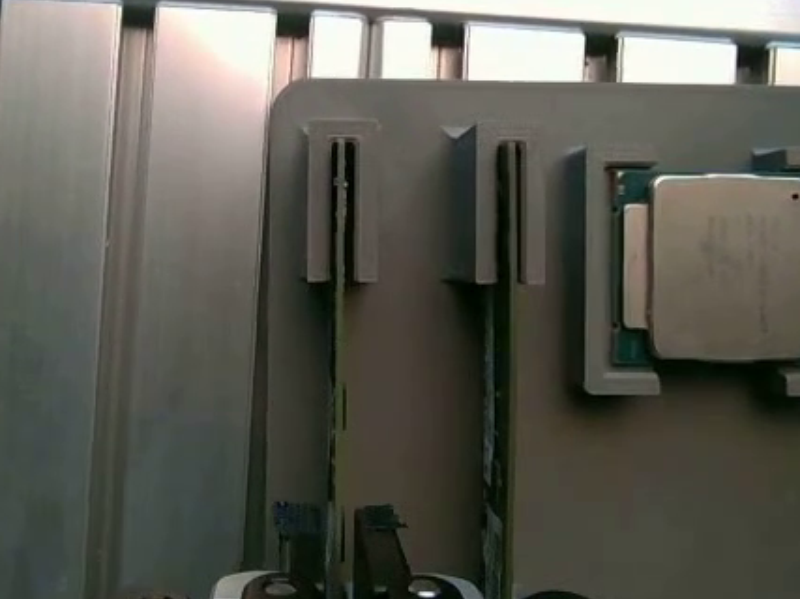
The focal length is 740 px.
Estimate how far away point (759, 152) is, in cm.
18.2
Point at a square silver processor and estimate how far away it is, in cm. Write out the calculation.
Pixel: (729, 236)
Opposite edges: (731, 175), (731, 362)
Size in the image = 362 - 175 = 187 px
Real size ≈ 4.3 cm
Depth = focal length · real size / size in the image = 740 · 4.3 / 187 = 17.0 cm
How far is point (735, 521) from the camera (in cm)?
18.0
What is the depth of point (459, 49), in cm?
19.3
